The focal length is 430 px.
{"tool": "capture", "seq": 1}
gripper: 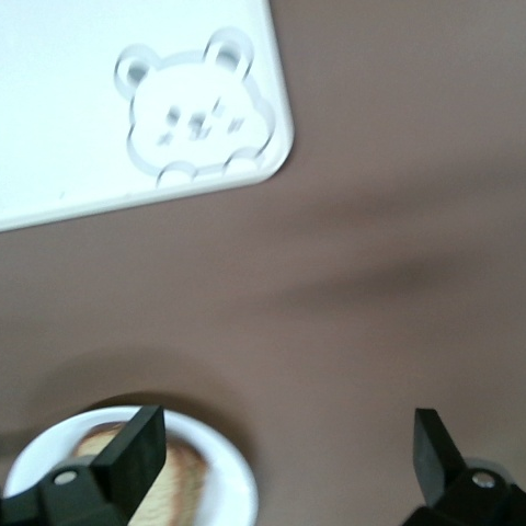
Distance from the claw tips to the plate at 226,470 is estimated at 0.291 metres.
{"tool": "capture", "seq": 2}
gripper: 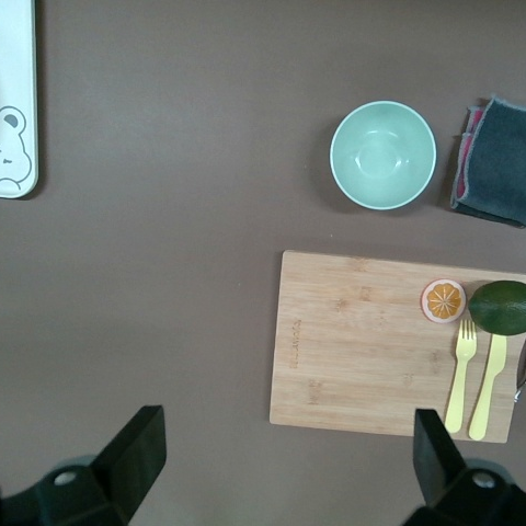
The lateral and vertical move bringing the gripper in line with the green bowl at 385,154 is 0.091 metres to the right and 0.152 metres up.
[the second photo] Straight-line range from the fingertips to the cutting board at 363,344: 0.400 metres.
